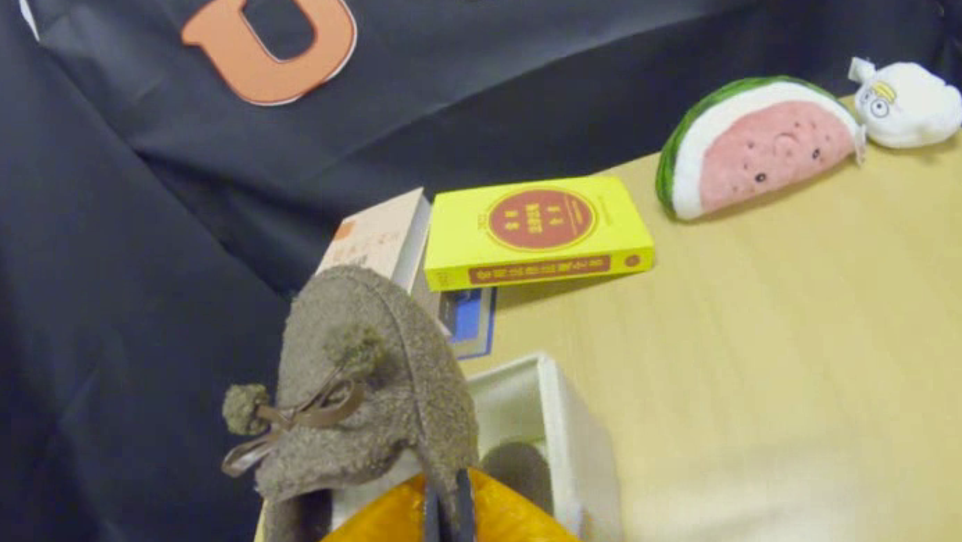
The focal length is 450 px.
Horizontally in the photo, is the path from the yellow book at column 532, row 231 to the watermelon-slice plush to the right or to the left? Answer: right
With respect to the picture, does the watermelon-slice plush head down or up to reach the yellow book? Answer: down
